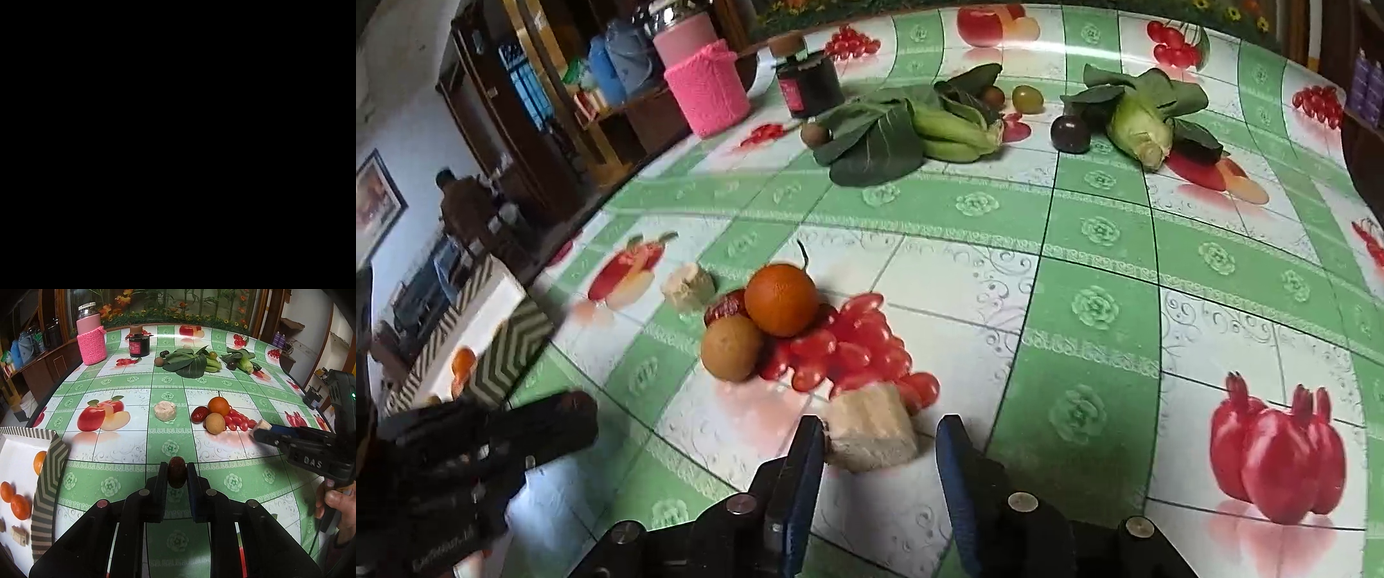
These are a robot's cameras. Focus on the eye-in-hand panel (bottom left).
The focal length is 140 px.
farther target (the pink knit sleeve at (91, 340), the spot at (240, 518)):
the pink knit sleeve at (91, 340)
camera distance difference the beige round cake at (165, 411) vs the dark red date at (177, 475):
63 mm
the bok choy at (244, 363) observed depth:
302 mm
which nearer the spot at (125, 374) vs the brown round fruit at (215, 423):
the brown round fruit at (215, 423)
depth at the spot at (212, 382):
260 mm
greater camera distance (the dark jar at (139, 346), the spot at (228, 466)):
the dark jar at (139, 346)
